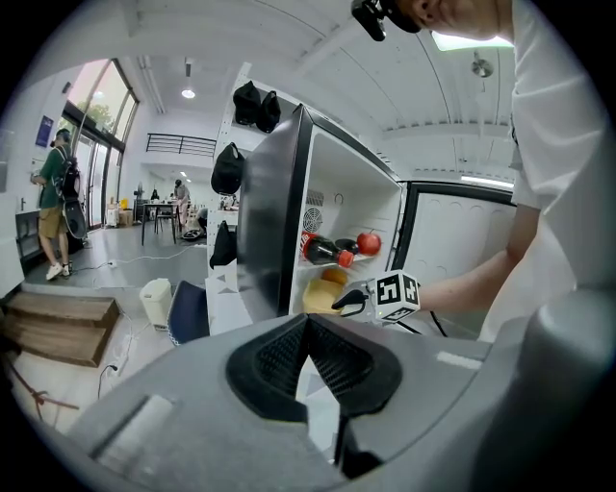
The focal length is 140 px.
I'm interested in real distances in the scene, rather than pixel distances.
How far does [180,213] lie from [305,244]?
406.1 cm

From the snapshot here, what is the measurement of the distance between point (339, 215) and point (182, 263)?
3000 millimetres

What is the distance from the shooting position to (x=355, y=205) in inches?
21.27

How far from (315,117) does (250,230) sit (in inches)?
10.35

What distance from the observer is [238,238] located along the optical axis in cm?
45.3

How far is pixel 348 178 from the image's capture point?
0.403 metres

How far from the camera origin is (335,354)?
71 mm

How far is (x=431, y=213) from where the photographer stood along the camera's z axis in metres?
0.337

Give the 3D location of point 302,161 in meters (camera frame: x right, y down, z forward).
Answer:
(-0.007, -0.114, 0.185)

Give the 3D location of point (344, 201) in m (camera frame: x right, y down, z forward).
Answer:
(0.146, -0.171, 0.559)

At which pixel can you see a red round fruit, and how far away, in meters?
[368,242], 0.434 meters

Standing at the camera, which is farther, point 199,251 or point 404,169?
point 404,169

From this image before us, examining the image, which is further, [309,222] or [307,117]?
[309,222]

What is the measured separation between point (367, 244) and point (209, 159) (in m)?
5.562

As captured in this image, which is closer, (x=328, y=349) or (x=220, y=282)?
(x=328, y=349)

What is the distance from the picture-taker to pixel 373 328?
0.072 m

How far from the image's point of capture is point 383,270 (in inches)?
18.32

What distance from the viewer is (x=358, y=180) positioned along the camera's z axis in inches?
15.84
